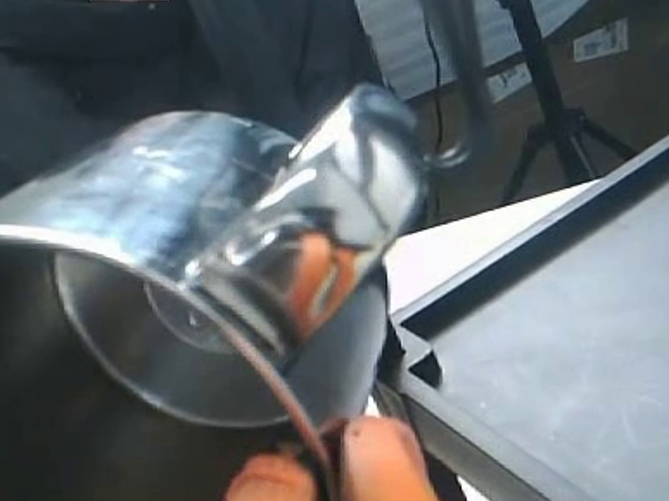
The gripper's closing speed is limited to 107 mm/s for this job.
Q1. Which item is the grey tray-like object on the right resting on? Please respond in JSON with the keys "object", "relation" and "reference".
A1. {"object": "grey tray-like object", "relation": "on", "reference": "white surface"}

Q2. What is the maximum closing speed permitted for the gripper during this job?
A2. The maximum permitted closing speed of the gripper is 107 mm/s.

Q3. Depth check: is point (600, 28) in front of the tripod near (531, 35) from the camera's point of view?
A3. No

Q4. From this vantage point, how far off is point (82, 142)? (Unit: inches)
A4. Somewhere near 30 inches.

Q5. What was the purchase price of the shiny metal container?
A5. The price of the metal container cannot be determined from the photo.

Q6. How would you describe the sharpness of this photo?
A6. Somewhat blurry

